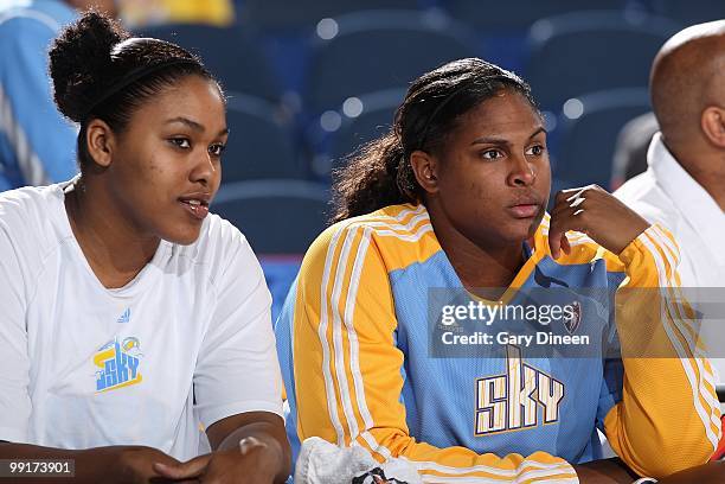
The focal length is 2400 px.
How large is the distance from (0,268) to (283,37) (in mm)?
6121

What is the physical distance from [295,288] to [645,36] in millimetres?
5105

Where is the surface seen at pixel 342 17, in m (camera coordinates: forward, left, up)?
(10.23, 0.08, 0.96)

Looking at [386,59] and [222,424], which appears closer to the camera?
[222,424]

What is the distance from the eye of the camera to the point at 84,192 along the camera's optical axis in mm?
4637

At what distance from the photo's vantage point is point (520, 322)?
5.06 m

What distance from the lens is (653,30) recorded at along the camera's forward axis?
1007cm

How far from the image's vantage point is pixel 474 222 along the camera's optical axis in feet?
16.5

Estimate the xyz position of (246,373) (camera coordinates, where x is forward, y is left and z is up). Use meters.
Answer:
(4.61, 0.22, -0.25)

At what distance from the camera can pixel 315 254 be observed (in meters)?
4.94

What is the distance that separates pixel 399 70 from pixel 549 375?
4690 millimetres

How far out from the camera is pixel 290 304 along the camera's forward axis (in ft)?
16.7

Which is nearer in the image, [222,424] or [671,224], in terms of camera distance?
[222,424]

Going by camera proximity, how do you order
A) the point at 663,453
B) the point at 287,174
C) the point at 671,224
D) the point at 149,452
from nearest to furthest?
the point at 149,452
the point at 663,453
the point at 671,224
the point at 287,174

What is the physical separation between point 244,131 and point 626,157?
4.53 ft

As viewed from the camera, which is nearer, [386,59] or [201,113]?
[201,113]

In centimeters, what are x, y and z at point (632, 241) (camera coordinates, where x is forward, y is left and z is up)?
(506, -57, 0)

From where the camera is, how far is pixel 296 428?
502 cm

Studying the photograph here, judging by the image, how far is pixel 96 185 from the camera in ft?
15.1

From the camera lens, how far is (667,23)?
10500 mm

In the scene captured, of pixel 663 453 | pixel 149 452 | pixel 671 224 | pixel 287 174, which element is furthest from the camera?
pixel 287 174

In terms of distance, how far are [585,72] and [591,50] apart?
0.10 metres

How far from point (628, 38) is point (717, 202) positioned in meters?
3.86
